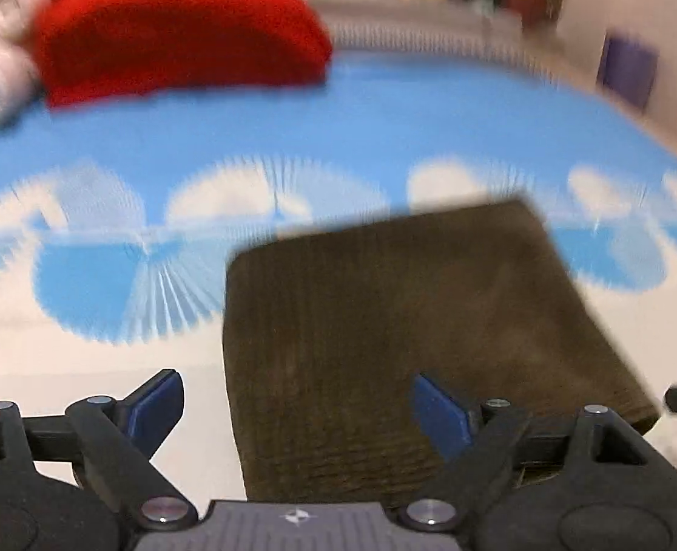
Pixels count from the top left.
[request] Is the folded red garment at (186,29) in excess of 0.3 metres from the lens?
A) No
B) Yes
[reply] B
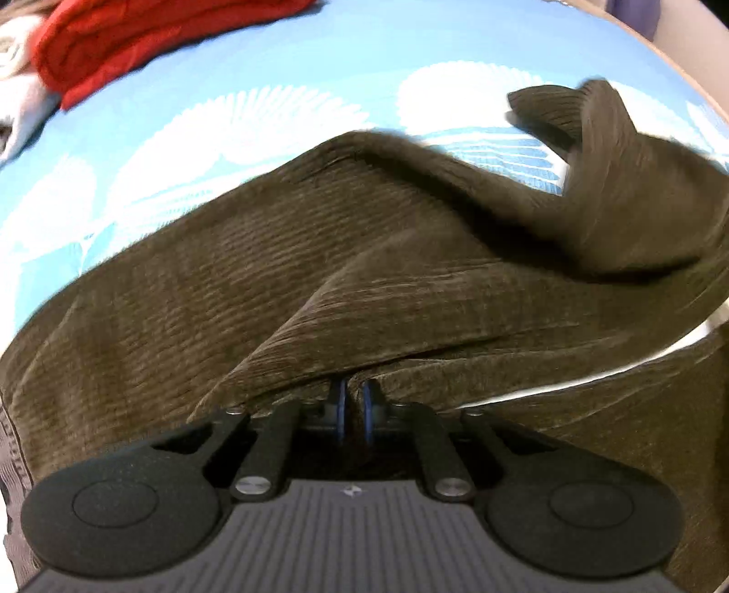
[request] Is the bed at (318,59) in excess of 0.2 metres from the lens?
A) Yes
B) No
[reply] A
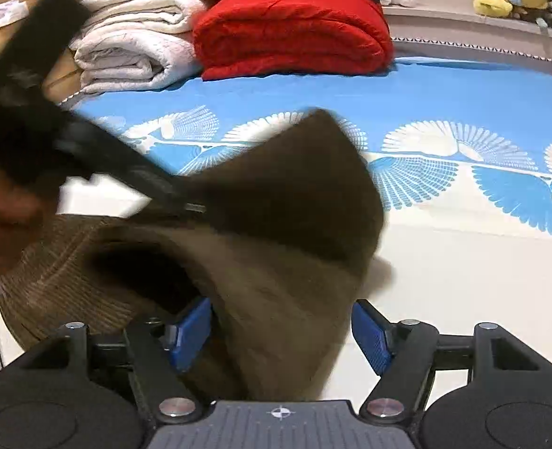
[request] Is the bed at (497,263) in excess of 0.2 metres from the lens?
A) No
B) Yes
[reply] B
